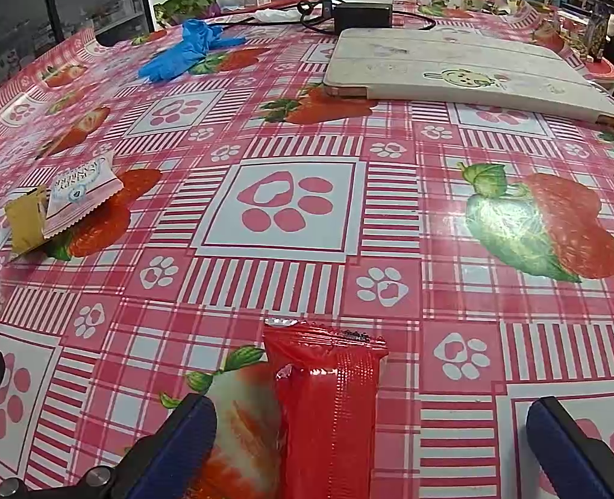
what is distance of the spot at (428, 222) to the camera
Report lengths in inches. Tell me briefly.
Somewhere near 6.3 in.
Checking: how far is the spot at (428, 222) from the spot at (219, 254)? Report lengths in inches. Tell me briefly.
I'd say 3.7 in.
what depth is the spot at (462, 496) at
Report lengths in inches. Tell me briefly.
The camera is 3.3 in from the spot at (462, 496).
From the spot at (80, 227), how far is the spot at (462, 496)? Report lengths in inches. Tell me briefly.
About 9.1 in apart.
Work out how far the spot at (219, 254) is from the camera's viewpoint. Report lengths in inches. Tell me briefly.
Looks like 6.4 in.
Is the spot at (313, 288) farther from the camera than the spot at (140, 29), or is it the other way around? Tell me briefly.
My answer is the spot at (140, 29).
